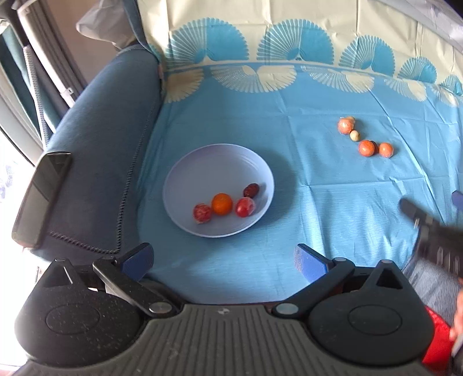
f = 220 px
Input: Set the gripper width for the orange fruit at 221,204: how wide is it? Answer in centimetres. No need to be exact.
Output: Best guess: 4 cm.
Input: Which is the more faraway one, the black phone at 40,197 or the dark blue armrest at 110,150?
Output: Looks like the dark blue armrest.
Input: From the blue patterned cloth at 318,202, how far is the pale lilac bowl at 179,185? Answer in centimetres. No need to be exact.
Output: 26 cm
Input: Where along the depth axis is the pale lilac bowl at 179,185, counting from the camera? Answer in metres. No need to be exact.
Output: 0.40 m or so.
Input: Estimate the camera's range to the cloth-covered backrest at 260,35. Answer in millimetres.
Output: That's 530 mm.
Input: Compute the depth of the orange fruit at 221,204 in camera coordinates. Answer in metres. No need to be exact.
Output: It's about 0.35 m away.
